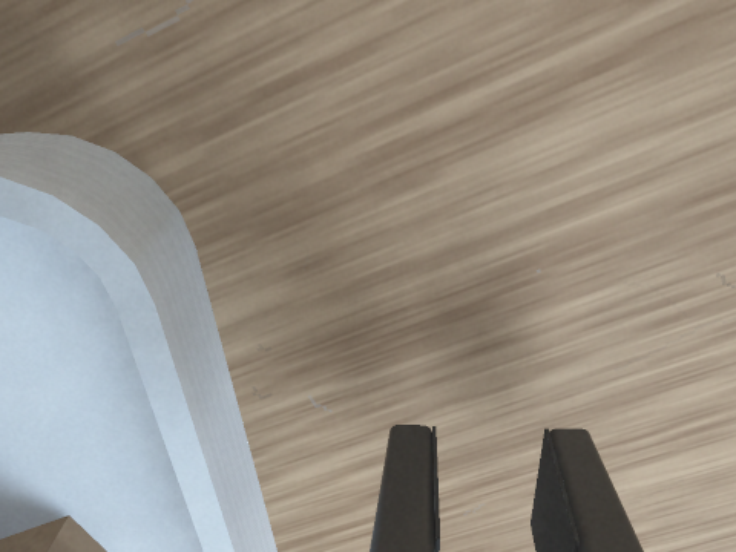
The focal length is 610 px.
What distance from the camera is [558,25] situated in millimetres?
83

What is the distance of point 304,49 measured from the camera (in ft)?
0.287

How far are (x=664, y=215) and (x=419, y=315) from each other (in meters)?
0.044

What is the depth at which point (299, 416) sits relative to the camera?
0.121m

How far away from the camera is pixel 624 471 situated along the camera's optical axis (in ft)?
0.404

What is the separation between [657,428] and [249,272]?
0.084 m

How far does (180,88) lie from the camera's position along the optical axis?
9.2 cm

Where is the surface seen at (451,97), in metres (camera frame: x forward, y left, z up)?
(0.089, -0.012, 0.026)

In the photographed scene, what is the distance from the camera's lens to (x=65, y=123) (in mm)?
95

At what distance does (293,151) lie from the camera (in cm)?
9.5

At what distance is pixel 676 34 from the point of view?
83mm

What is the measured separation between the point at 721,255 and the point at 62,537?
138 millimetres

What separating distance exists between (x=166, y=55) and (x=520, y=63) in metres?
0.051

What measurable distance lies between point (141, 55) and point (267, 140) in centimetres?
2.1

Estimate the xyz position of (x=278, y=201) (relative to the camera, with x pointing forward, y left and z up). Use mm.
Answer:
(99, 14, 12)

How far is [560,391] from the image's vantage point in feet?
0.375

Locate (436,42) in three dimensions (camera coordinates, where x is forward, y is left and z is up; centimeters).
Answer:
(8.6, -1.0, 3.3)

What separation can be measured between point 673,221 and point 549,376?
0.036 meters
